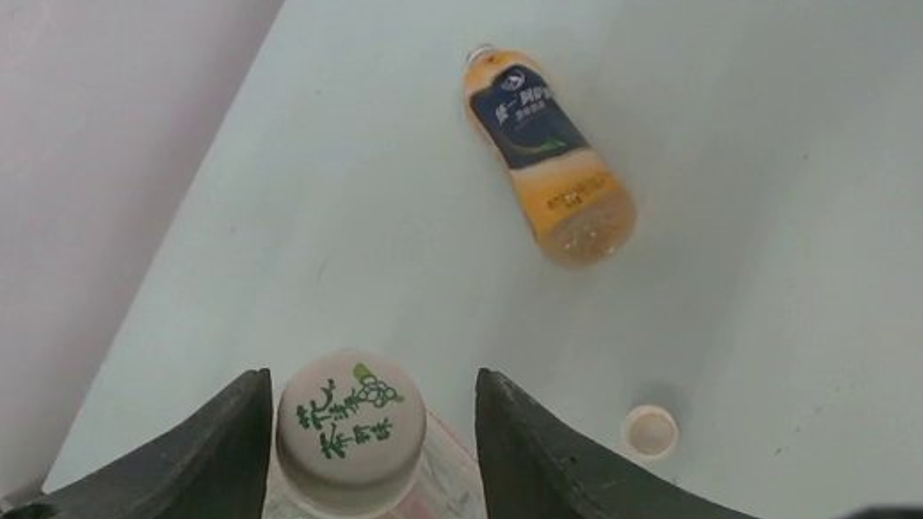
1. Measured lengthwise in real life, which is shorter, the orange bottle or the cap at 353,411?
The cap.
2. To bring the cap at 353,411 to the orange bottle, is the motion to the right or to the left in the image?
Right.
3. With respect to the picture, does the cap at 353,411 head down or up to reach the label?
Up.
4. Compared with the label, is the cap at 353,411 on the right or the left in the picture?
Left.
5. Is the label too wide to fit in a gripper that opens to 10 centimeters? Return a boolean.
False
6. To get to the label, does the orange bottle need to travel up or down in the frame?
Up.
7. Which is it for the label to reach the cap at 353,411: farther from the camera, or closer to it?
Closer.
